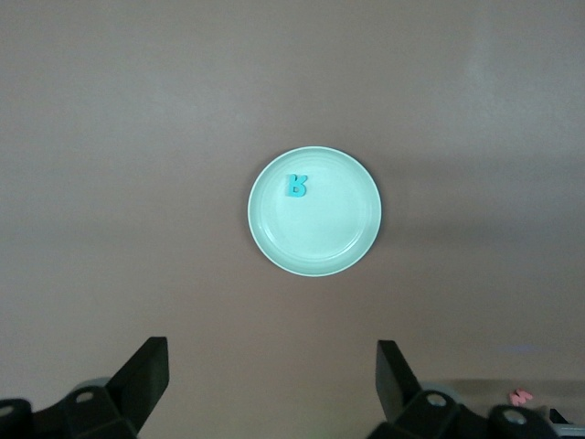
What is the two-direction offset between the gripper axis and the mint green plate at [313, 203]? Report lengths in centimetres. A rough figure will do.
Right: 4 centimetres, then up: 6 centimetres.
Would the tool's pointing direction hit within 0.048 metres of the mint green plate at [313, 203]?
No.
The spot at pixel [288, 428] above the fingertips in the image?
No.
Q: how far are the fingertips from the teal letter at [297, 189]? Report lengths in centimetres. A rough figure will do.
~40 centimetres.
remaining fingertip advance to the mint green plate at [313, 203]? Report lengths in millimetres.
~394 millimetres.
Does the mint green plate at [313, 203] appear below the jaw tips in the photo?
No.
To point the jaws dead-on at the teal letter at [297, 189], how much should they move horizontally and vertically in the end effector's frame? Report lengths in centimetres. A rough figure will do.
Right: 1 centimetre, then up: 8 centimetres.
